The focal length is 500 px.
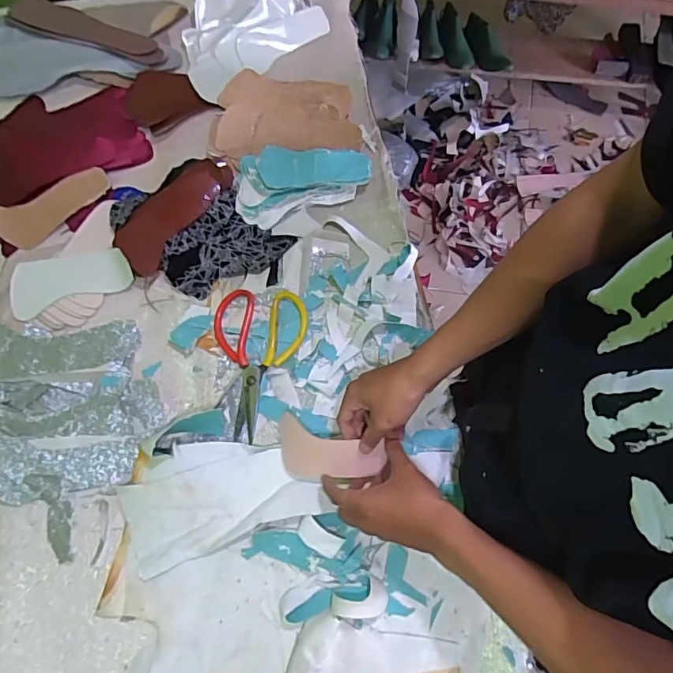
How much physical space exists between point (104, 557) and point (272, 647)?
8.86 inches

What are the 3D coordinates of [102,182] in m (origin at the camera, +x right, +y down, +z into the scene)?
(-0.338, -0.230, 0.774)

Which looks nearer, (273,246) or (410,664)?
(410,664)

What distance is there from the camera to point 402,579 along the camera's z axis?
0.602 m

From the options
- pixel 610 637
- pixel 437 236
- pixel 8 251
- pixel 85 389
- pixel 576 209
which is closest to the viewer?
pixel 610 637

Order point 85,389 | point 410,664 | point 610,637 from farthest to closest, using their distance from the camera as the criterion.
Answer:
point 85,389, point 410,664, point 610,637

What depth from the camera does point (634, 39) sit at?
1.379m

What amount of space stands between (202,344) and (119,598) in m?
0.312

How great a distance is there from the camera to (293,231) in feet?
2.457

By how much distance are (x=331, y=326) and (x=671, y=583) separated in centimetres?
51.1

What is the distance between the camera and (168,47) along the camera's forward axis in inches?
32.74

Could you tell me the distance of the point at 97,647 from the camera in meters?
0.609

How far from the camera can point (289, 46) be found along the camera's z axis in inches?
32.50

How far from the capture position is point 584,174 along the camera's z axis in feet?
5.277

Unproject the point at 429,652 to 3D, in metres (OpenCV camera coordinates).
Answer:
(0.111, 0.363, 0.573)

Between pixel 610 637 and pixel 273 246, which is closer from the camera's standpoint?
pixel 610 637

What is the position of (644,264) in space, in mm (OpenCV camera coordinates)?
(185, -43, 275)

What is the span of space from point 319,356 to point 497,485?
0.305 meters

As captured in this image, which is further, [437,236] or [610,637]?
[437,236]

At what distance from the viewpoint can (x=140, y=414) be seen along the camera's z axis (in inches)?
26.36

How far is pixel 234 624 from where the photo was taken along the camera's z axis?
0.603 m

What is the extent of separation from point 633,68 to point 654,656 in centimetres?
162.2

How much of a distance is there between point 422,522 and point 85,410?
444mm
